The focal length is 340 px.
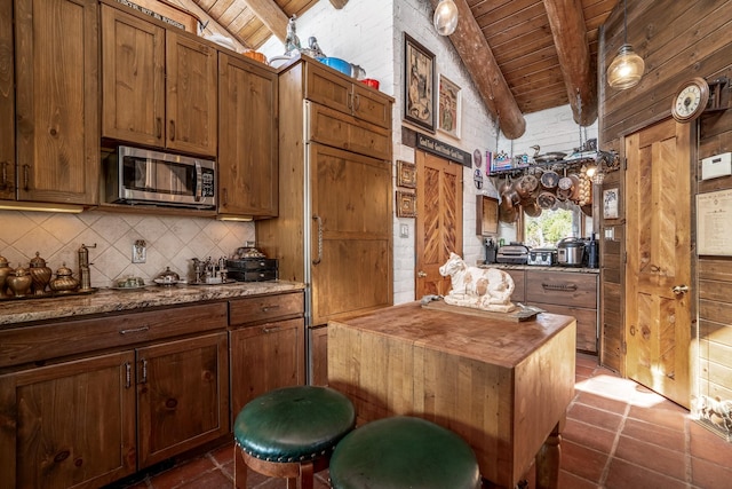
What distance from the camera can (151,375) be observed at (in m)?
1.77

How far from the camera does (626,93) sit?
10.4ft

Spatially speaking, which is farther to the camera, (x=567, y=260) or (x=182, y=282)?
(x=567, y=260)

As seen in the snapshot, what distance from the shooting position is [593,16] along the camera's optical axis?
3.58 m

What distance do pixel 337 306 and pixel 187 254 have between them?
1.19m

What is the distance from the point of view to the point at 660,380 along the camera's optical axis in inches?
110

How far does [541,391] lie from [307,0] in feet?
13.4

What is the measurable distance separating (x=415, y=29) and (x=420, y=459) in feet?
12.2

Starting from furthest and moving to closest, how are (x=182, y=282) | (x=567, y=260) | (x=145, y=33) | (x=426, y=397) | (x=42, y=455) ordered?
(x=567, y=260) > (x=182, y=282) > (x=145, y=33) > (x=42, y=455) > (x=426, y=397)

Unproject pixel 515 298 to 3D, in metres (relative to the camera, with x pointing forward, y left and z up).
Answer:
(4.25, -1.86, -0.67)

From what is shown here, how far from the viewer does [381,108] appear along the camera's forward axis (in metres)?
3.01

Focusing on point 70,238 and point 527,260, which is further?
point 527,260

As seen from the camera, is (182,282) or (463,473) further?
(182,282)

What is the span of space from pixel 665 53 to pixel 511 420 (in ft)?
10.9

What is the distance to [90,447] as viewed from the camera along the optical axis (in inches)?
63.0

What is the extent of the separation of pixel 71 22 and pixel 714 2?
13.0 feet

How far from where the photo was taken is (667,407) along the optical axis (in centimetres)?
260

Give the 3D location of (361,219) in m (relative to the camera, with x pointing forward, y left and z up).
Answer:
(2.83, 0.03, 0.21)

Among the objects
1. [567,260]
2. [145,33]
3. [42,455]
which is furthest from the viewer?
[567,260]

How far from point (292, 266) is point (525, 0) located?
12.3 feet

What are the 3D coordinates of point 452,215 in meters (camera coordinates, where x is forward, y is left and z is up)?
(4.14, -1.05, 0.35)

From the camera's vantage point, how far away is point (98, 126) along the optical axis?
189 centimetres

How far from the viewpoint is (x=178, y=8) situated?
234cm
